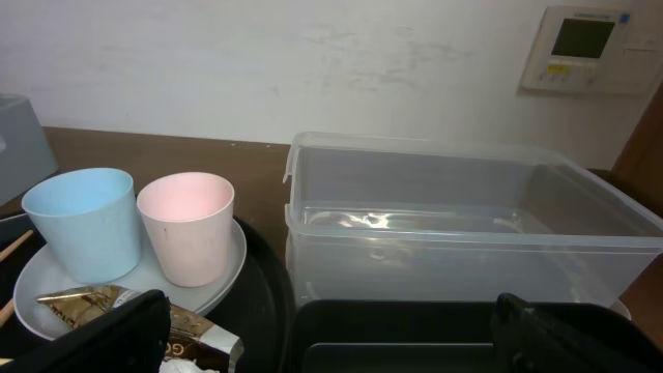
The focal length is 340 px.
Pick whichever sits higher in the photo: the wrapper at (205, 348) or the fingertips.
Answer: the fingertips
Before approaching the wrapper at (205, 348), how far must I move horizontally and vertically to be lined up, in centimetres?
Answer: 7.6 left, then 10.6 down
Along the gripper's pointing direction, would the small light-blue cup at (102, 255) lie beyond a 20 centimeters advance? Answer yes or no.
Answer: no
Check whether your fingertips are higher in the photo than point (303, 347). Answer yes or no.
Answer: yes
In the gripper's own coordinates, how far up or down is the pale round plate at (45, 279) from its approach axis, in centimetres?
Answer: 11.9 down
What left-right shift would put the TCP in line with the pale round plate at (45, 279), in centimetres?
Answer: 24.3 left
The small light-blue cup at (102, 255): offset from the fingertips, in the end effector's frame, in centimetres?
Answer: 18.9 left, then 9.6 down, then 15.4 forward
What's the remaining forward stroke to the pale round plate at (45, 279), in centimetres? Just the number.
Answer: 15.2
